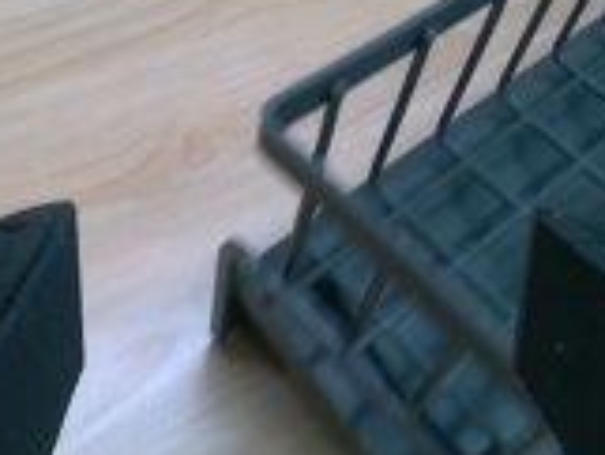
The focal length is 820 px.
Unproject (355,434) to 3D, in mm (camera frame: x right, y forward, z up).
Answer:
(12, 199, -50)

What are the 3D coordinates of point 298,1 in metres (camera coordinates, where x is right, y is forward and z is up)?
(-0.002, 0.321, 0.088)

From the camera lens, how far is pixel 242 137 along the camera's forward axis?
0.280 m

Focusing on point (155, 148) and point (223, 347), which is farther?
point (155, 148)

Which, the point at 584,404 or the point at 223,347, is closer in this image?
the point at 584,404

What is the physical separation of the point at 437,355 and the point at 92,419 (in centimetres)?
9.4

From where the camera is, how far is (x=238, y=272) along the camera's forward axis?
202 millimetres

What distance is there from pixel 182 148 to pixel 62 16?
0.246 feet

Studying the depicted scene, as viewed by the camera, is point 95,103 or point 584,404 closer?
point 584,404

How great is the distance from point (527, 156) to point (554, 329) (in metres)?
0.160

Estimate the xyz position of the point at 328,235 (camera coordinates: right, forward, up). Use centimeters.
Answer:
(0.6, 21.6, -0.2)

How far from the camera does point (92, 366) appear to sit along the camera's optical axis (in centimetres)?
22.7

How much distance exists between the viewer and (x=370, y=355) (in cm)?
20.6

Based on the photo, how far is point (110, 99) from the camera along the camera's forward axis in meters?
0.279

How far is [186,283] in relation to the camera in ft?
0.806

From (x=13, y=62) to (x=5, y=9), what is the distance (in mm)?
27

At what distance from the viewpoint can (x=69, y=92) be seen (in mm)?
278

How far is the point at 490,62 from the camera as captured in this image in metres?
0.320

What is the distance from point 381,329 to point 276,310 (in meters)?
0.028

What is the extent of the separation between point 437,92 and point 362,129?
0.035 meters

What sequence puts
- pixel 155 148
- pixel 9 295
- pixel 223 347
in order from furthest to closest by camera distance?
1. pixel 155 148
2. pixel 223 347
3. pixel 9 295

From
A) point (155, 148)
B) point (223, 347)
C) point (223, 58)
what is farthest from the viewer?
point (223, 58)

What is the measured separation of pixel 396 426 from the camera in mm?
201
